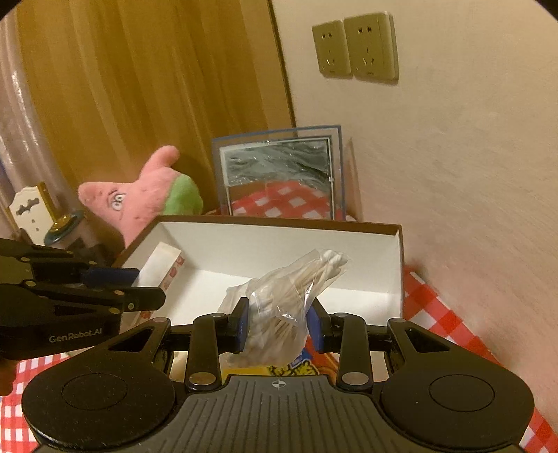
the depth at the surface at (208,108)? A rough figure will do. The depth is 44cm.
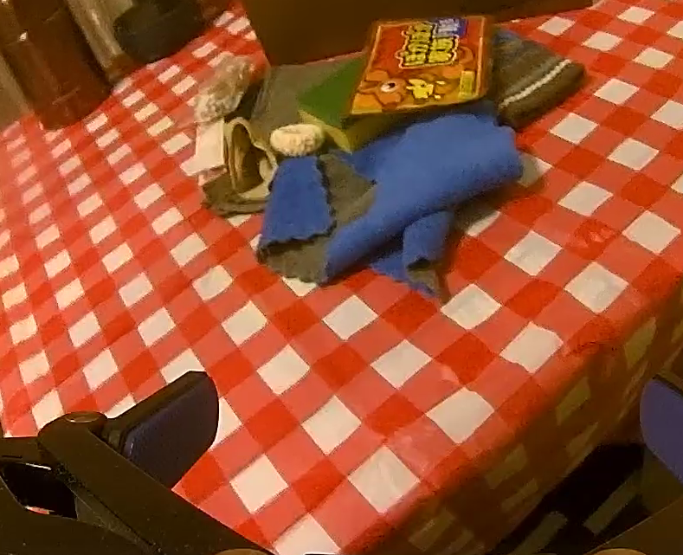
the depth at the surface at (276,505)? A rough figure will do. The depth is 33cm.
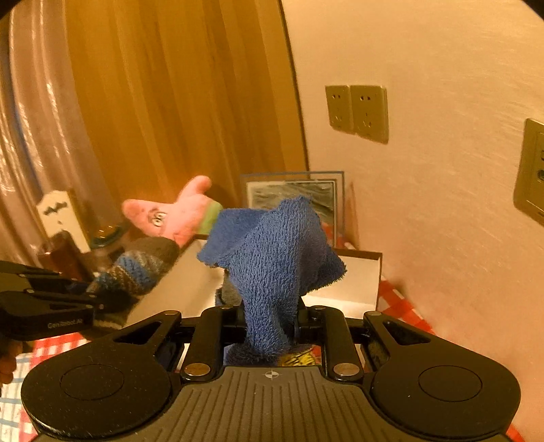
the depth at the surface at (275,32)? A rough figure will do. The depth is 45cm.
